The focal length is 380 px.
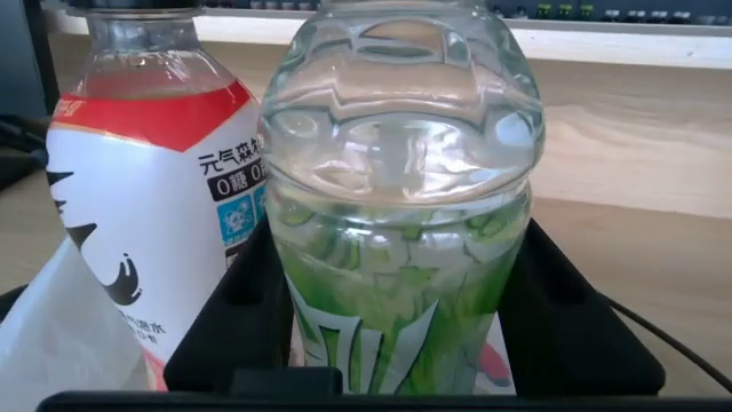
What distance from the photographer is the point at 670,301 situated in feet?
0.907

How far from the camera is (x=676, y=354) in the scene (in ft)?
0.784

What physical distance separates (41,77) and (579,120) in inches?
18.15

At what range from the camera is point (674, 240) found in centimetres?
34.1

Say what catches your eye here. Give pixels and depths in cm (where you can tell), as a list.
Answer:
- white shopping bag [52, 337]: 13.9 cm
- green-label bottle [399, 149]
- pink-label bottle [136, 196]

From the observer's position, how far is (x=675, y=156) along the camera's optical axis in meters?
0.358

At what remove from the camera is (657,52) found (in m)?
0.242

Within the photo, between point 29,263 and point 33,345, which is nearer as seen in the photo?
point 33,345

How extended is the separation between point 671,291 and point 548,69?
0.685 feet

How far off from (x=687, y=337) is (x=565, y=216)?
0.145 metres

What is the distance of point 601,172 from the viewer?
380mm

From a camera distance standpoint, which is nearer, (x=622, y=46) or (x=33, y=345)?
(x=33, y=345)

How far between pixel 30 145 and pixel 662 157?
26.55 inches

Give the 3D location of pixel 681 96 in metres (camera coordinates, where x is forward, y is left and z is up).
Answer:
(0.331, -0.279, 0.098)

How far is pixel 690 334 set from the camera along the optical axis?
0.827 ft

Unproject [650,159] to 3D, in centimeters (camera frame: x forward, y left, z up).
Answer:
(36.4, -27.7, 4.7)

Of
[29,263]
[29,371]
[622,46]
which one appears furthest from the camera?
[29,263]

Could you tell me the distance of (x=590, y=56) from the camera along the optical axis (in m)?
0.253
